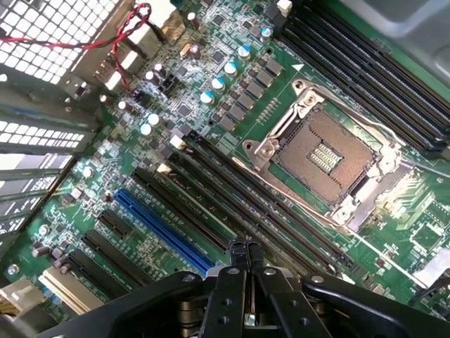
The camera's distance to the empty CPU socket seen at [327, 155] comes out to 0.196 metres.
The estimated width of the empty CPU socket seen at [327, 155] is 0.060 metres.
The camera sees the ram seen at [198, 203] at a depth of 0.204 metres.
